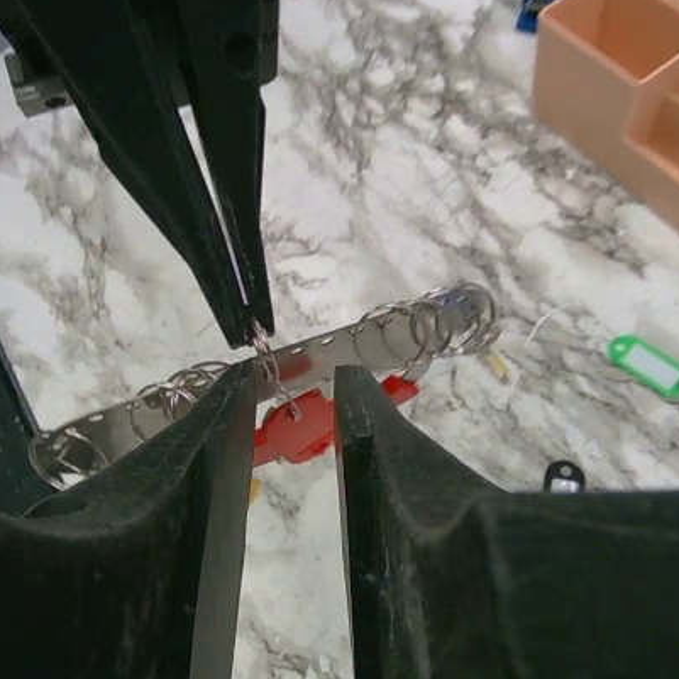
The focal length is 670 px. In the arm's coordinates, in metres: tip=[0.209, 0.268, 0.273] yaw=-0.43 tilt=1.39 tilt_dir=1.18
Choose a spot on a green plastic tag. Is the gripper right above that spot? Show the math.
Green plastic tag: pixel (644, 361)
Spot straight below the gripper: (394, 545)
Error right in the image ≈ 0.155 m
Error up in the image ≈ 0.095 m
Image right, in the arm's axes = (cos(yaw), sin(yaw)) = (cos(-0.43), sin(-0.43)) = (0.909, -0.417)
Image up, in the arm's axes = (-sin(yaw), cos(yaw)) = (0.417, 0.909)
Move = error right · image right + error up · image up = 0.155 · (0.909, -0.417) + 0.095 · (0.417, 0.909) = (0.181, 0.022) m
New position = tip + move = (0.209, 0.268) + (0.181, 0.022) = (0.390, 0.290) m
Length of the move = √(0.181² + 0.022²) = 0.182 m
Lined up (within 0.02 m)? 0.182 ≥ 0.02, so no
